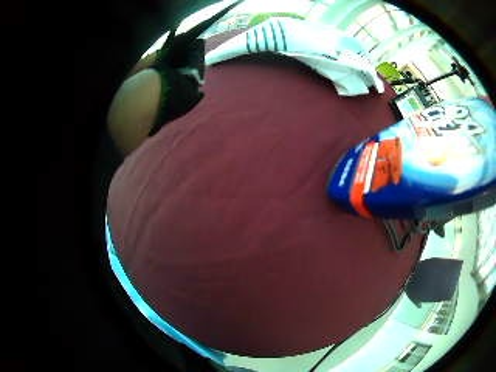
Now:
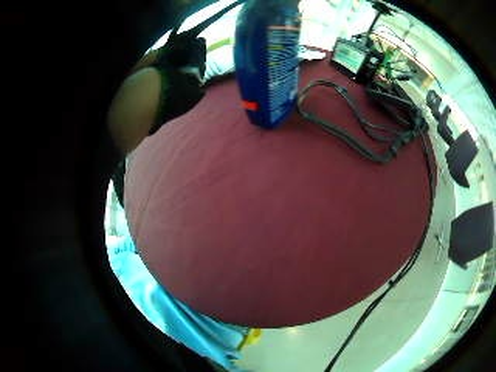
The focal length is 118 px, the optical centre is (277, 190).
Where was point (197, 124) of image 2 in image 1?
[233, 151]
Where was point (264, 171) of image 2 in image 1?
[317, 269]
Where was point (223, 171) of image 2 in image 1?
[275, 264]
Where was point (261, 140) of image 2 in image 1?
[326, 231]
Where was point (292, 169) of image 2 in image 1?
[338, 267]
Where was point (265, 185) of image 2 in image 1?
[314, 281]
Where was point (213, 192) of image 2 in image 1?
[257, 285]
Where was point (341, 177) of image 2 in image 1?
[363, 270]
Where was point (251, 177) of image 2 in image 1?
[304, 274]
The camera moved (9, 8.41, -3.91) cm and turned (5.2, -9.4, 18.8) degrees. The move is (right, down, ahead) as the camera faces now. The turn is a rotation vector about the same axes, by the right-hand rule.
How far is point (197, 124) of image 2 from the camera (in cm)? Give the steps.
In image 1: (233, 151)
Lens distortion: too large to triangulate
Depth by eye ~ 13.5 cm
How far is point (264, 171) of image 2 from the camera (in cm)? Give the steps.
In image 1: (317, 269)
Lens distortion: too large to triangulate
Depth by eye ~ 11.8 cm
